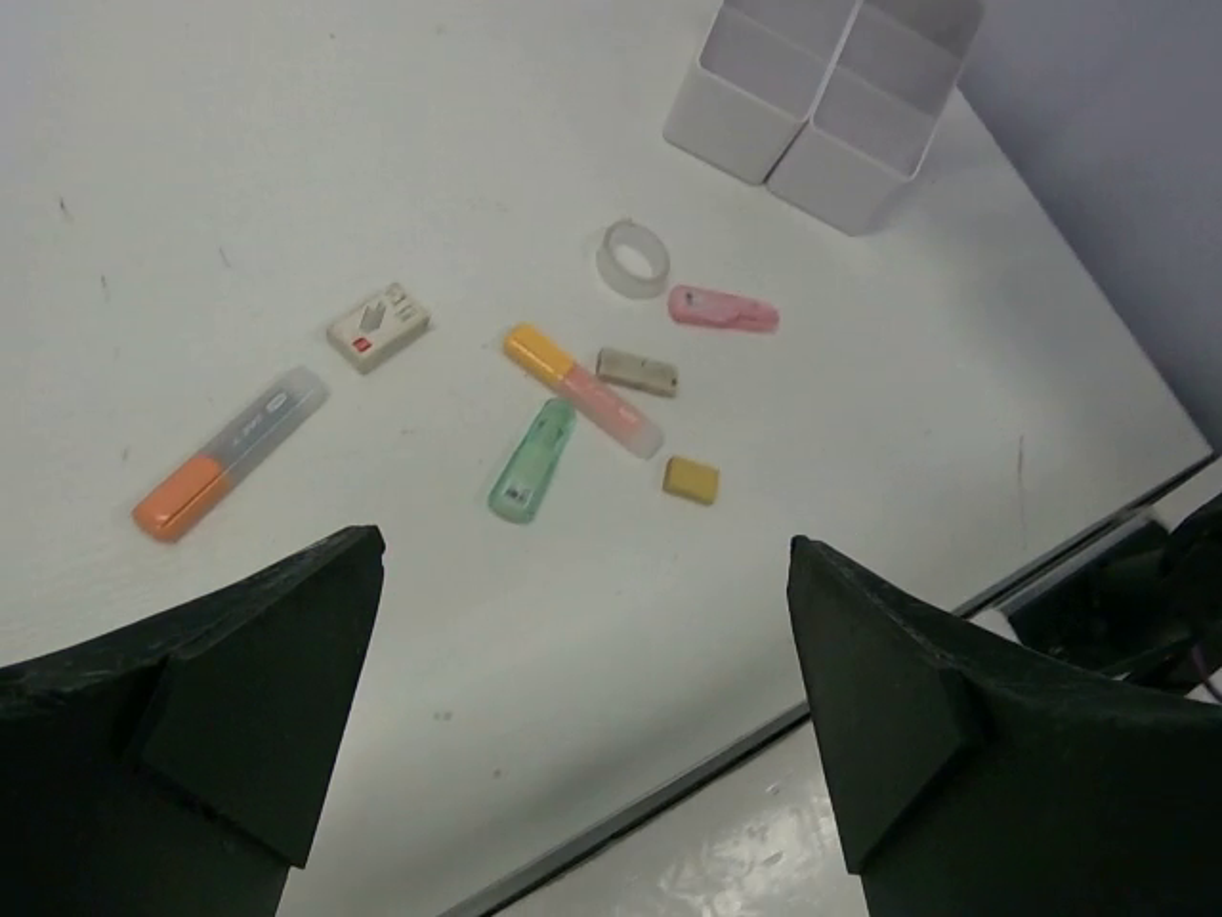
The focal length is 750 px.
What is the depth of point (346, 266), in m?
0.466
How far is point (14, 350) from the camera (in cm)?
38.5
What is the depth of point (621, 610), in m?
0.436
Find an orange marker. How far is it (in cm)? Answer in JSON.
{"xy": [180, 501], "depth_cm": 36.8}
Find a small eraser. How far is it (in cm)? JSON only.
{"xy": [384, 323], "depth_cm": 44.3}
